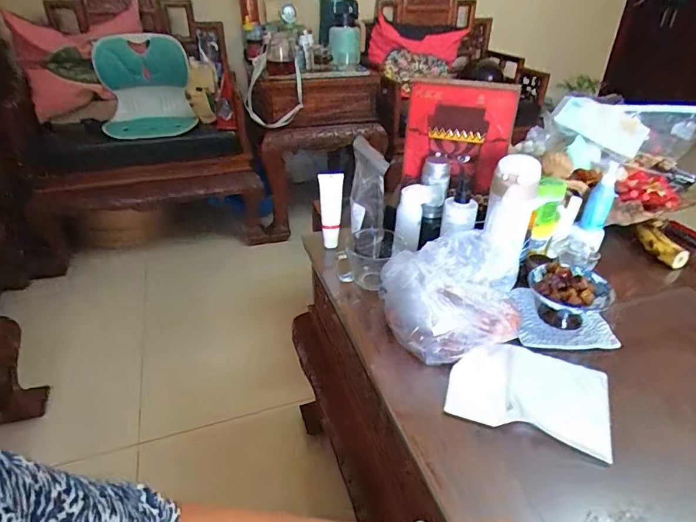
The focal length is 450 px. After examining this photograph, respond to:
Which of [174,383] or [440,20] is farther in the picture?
[440,20]

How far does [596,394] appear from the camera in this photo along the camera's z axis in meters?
0.63

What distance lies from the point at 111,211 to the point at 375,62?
52.57 inches

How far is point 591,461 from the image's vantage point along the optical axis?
20.29 inches

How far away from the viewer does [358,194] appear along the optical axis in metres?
0.81

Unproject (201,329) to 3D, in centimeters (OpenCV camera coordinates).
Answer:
(-54.2, 25.1, 164.7)

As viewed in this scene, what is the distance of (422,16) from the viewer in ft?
6.51

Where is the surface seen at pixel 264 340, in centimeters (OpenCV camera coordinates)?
(-27.4, 26.1, 147.0)

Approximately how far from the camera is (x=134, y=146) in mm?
1830

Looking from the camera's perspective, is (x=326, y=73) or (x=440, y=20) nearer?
(x=326, y=73)

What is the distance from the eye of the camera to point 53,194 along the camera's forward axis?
181.9cm

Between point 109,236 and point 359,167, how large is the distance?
152.2cm

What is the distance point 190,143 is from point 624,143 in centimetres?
155.8

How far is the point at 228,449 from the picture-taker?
1242mm

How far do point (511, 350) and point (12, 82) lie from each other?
241.4 cm

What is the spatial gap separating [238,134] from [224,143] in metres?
0.07

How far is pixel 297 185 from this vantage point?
2.45 meters

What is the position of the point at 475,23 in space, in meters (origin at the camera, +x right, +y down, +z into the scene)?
(0.619, -1.149, 2.163)

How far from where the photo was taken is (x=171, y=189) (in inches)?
75.87

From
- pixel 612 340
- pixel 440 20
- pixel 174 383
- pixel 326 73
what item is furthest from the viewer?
pixel 440 20

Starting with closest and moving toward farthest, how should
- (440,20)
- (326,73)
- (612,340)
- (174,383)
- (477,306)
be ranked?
1. (477,306)
2. (612,340)
3. (174,383)
4. (326,73)
5. (440,20)

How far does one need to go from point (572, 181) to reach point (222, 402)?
126.0 cm

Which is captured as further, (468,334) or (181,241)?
(181,241)
